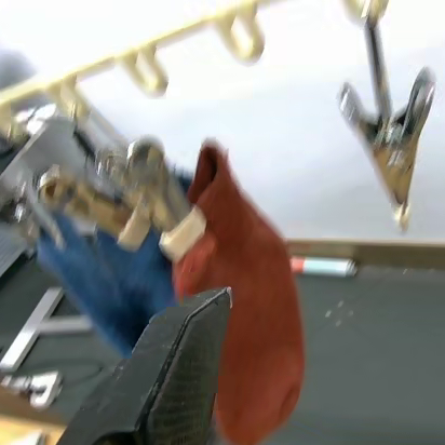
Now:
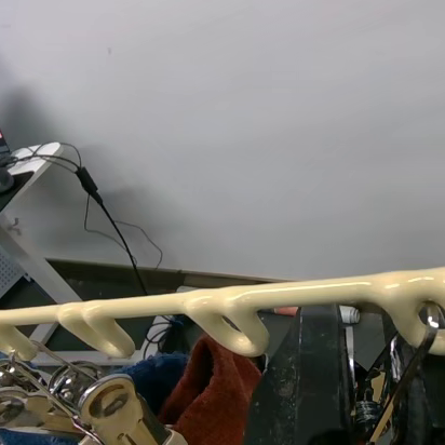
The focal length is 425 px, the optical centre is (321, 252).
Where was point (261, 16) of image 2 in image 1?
out of view
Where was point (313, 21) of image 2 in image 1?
out of view
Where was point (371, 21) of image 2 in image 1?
out of view
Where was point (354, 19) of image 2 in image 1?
out of view
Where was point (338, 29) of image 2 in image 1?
out of view
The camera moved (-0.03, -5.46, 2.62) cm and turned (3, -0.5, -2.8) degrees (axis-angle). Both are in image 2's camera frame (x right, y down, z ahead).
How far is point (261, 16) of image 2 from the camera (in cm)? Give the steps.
In image 1: out of view, so can't triangulate
Estimated depth ≈ 72.9 cm
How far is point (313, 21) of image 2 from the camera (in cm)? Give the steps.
In image 1: out of view, so can't triangulate
Estimated depth ≈ 71.1 cm
